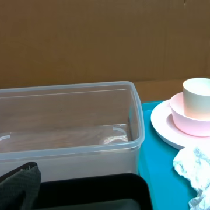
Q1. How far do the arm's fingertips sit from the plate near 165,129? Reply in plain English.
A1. It measures 278 mm.

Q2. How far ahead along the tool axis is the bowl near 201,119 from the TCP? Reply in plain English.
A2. Looks like 229 mm.

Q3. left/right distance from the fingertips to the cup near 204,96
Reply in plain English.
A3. Roughly 124 mm right for the cup near 204,96.

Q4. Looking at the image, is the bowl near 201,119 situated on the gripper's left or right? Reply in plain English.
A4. My answer: right.

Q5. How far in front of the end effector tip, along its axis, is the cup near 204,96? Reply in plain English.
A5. 227 mm along the approach axis.

